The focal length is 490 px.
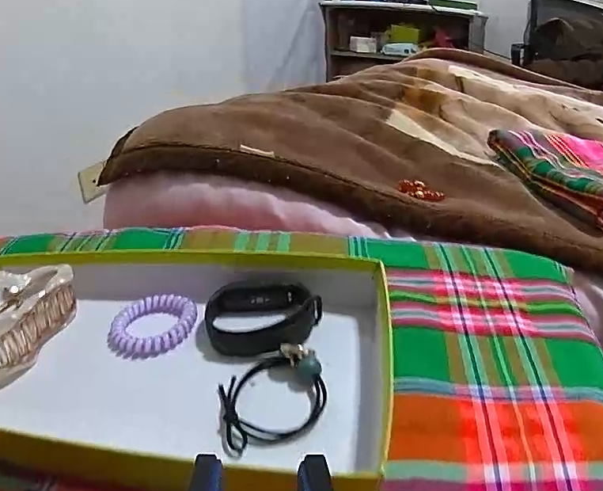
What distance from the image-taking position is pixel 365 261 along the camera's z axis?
0.936ft

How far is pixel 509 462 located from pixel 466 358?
0.07 meters

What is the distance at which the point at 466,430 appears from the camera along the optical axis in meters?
0.21

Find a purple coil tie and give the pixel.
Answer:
[154,324]

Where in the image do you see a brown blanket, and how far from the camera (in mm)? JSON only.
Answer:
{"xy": [378, 150], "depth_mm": 596}

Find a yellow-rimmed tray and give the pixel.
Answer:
(134, 442)

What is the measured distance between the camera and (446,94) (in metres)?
0.85

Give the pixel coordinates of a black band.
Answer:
(260, 309)

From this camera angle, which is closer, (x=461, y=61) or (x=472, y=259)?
(x=472, y=259)

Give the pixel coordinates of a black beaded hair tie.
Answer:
(274,395)

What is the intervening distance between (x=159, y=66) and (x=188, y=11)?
232 millimetres

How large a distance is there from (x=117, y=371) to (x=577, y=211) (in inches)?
20.82

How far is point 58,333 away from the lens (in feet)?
0.92

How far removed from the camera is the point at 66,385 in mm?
239

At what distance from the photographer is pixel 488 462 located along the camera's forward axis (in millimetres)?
194

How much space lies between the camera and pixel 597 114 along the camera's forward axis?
1.19m

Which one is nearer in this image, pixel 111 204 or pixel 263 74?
pixel 111 204

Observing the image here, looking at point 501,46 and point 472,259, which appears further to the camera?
point 501,46

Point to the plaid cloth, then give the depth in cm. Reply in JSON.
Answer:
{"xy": [497, 435], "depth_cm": 20.7}

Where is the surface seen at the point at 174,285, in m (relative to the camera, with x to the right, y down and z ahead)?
(-0.081, 0.024, 0.305)

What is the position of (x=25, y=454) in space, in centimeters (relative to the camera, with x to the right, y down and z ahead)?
(-12.4, 9.0, 17.9)

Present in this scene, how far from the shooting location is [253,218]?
49.5cm

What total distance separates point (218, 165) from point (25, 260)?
0.25 meters
